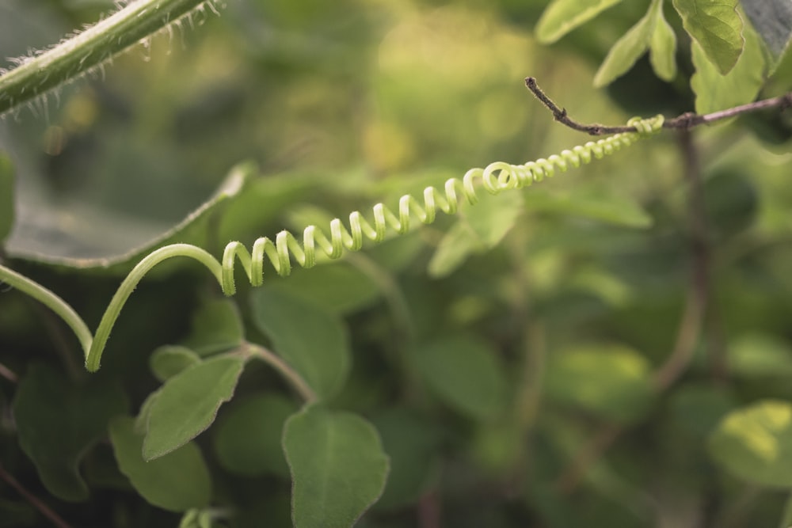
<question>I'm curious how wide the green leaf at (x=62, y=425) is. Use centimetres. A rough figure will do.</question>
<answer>2 centimetres.</answer>
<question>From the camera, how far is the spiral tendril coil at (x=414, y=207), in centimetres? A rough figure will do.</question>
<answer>21 centimetres.</answer>
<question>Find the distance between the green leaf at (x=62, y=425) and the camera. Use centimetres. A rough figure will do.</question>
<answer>23 centimetres.</answer>
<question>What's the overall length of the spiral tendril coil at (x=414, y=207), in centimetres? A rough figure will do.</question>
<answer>9 centimetres.</answer>
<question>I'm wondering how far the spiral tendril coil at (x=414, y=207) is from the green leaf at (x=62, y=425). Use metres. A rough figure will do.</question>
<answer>0.09 metres.</answer>
